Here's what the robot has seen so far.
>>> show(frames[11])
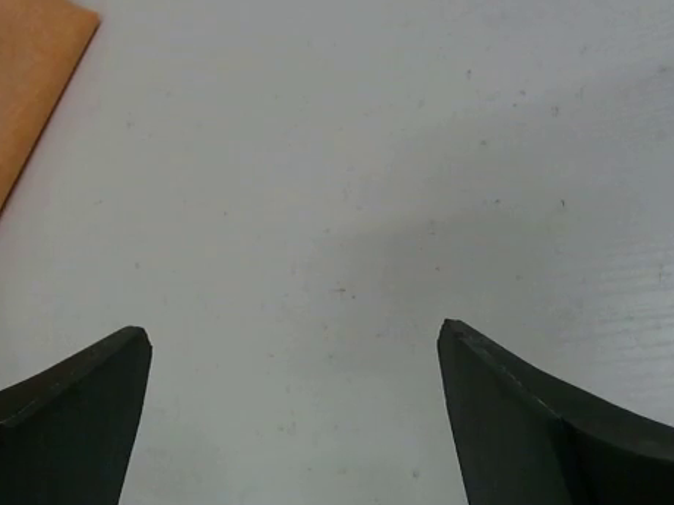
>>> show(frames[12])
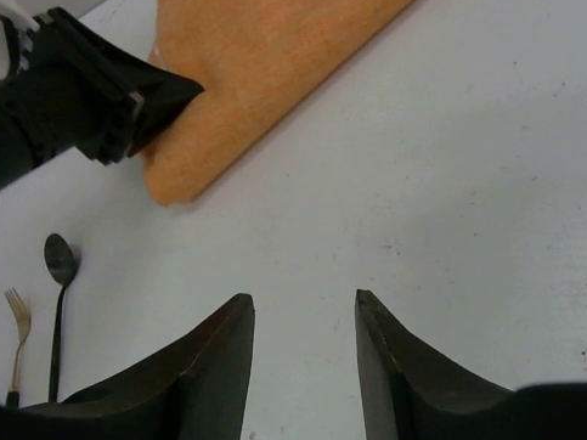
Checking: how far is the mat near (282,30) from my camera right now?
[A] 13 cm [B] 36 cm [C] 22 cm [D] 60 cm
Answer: B
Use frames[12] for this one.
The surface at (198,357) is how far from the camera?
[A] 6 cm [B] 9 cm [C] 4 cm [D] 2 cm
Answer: B
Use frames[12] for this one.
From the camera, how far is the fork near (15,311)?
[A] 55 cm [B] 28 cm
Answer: A
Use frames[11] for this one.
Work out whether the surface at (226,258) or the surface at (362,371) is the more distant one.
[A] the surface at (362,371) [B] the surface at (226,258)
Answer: B
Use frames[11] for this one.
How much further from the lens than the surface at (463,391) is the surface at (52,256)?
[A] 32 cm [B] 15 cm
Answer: A
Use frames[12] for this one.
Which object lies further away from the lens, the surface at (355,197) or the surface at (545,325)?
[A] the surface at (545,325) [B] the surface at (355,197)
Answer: B
